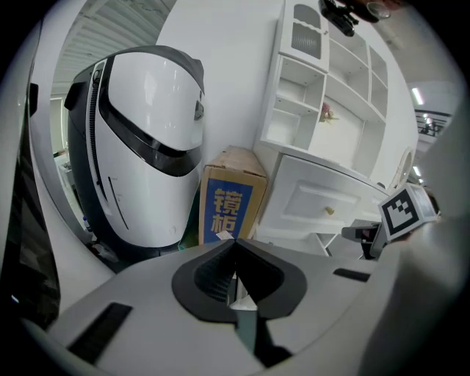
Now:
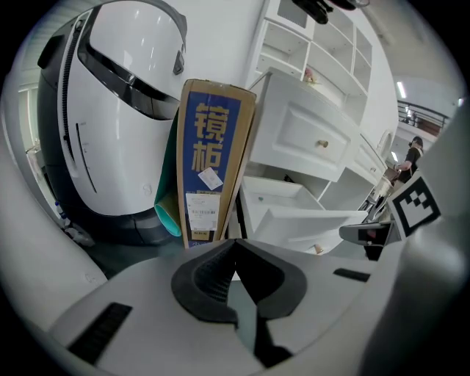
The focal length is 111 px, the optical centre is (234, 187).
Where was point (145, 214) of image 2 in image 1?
[168, 247]
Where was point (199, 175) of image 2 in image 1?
[217, 234]
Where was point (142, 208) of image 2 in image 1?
[167, 243]
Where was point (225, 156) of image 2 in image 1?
[238, 224]
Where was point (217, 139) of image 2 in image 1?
[232, 214]
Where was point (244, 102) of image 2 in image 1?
[255, 187]
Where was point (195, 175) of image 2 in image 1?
[214, 234]
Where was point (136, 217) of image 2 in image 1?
[161, 249]
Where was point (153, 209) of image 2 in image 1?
[177, 247]
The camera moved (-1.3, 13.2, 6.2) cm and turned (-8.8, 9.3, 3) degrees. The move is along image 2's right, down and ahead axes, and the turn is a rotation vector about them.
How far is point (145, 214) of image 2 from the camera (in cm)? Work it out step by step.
In image 1: (168, 247)
Lens distortion: too large to triangulate
Estimated depth ≈ 38.7 cm
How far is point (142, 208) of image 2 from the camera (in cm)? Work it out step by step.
In image 1: (167, 243)
Lens distortion: too large to triangulate
Estimated depth ≈ 35.7 cm
